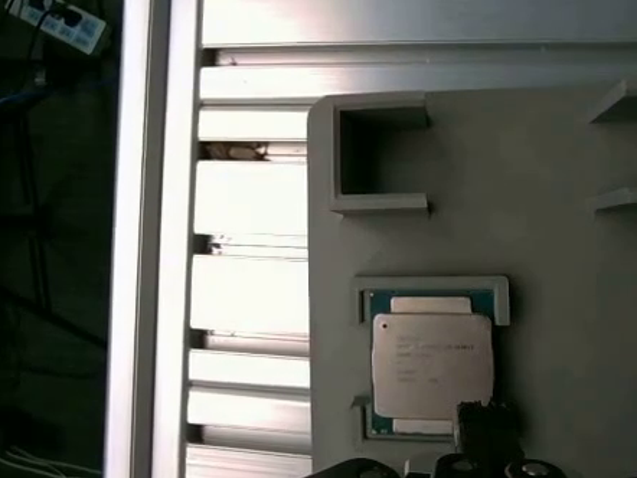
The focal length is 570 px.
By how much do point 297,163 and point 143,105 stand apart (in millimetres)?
72

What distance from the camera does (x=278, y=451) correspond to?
23.8 centimetres

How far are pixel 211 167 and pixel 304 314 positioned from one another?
73 millimetres

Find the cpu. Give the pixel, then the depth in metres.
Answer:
[430,360], 0.202 metres

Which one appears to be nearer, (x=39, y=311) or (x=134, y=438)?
(x=134, y=438)

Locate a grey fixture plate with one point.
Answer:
(574, 291)

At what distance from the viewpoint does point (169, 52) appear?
9.68 inches

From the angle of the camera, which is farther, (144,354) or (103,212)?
(103,212)

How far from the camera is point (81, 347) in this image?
1.107 m

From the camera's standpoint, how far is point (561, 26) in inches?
8.38

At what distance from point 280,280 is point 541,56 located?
0.447 ft

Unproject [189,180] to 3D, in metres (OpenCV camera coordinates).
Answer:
(-0.055, -0.025, 0.244)

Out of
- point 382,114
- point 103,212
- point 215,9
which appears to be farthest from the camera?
point 103,212

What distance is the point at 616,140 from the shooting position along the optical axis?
0.203 metres

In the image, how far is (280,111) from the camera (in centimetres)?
23.7

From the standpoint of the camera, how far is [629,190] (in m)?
0.170

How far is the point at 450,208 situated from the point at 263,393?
10.7 centimetres

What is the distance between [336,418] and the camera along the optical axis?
222mm

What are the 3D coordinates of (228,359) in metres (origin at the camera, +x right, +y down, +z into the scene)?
(-0.037, 0.050, 0.242)
